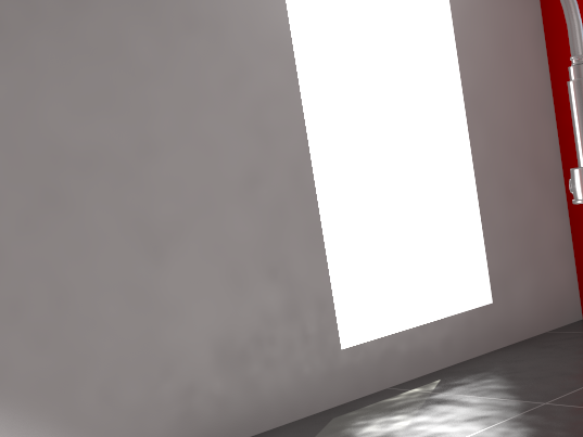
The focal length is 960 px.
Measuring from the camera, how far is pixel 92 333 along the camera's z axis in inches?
174

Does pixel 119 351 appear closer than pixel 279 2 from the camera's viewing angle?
Yes

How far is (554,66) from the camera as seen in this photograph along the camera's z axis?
6630 mm

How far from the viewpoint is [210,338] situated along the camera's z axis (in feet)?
15.8

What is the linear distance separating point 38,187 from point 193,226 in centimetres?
83

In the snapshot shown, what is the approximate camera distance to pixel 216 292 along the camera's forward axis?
4.87 m

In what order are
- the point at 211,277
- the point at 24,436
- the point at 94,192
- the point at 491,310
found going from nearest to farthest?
the point at 24,436 → the point at 94,192 → the point at 211,277 → the point at 491,310

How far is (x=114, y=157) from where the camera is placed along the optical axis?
4567 mm

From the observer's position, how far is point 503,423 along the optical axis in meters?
4.45

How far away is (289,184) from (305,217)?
20cm

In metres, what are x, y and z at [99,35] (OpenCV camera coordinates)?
(-0.90, -0.86, 4.57)

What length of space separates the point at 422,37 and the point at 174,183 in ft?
7.61

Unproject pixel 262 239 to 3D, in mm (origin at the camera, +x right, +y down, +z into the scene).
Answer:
(-155, 110, 5066)

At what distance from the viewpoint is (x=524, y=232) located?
6395 millimetres

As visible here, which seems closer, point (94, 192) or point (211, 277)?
point (94, 192)

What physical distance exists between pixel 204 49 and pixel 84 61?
684mm

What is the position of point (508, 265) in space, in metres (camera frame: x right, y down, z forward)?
(1.41, 0.31, 6.28)

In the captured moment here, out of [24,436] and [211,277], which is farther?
[211,277]

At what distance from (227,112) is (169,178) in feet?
1.65

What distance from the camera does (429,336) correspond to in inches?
228

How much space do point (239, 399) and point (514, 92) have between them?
289cm

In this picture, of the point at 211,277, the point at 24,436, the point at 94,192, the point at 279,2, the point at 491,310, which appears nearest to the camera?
the point at 24,436

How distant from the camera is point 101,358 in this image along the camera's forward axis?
175 inches
